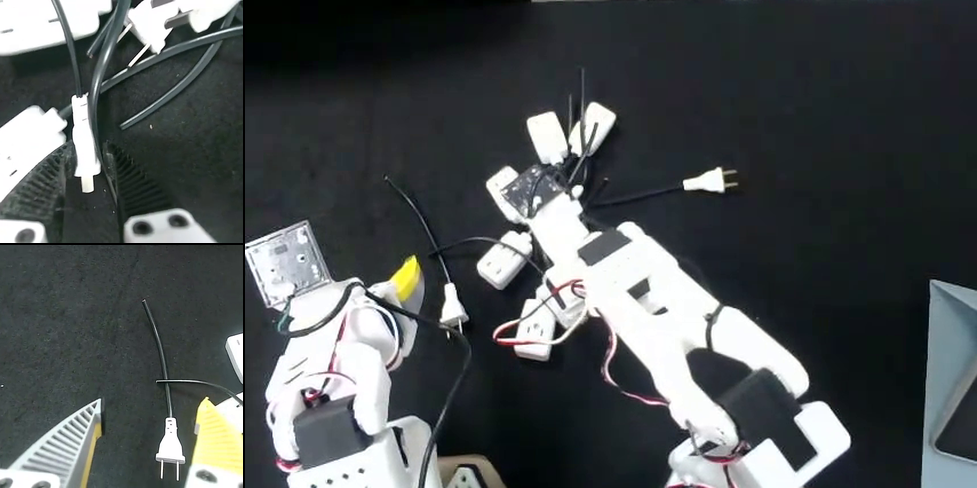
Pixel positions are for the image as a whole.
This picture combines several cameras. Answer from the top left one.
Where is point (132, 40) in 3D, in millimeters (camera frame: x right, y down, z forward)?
(5, -41, 117)

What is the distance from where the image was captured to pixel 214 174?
14.1 centimetres

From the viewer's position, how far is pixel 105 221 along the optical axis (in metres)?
0.146

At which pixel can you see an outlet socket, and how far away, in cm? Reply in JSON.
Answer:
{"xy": [13, 152], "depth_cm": 11.1}

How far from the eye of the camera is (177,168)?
0.138 m

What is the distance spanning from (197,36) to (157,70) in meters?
0.026

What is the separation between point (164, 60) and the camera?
0.397 ft

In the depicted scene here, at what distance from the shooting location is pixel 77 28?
0.097 meters

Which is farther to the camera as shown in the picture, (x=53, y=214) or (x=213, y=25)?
(x=213, y=25)

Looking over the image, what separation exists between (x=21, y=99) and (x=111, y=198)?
3.11 inches

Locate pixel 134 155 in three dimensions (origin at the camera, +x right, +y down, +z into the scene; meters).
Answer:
(0.007, 0.020, 0.135)

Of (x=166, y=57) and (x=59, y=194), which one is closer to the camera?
(x=59, y=194)

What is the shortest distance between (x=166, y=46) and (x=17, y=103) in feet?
0.277

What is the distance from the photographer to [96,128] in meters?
0.116

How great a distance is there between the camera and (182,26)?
117 mm

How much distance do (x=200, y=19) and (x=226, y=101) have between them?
51 millimetres

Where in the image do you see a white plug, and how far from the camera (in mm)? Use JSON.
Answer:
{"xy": [81, 126], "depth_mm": 116}

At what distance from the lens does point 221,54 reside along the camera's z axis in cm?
12.2

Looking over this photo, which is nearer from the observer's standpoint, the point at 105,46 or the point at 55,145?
the point at 105,46
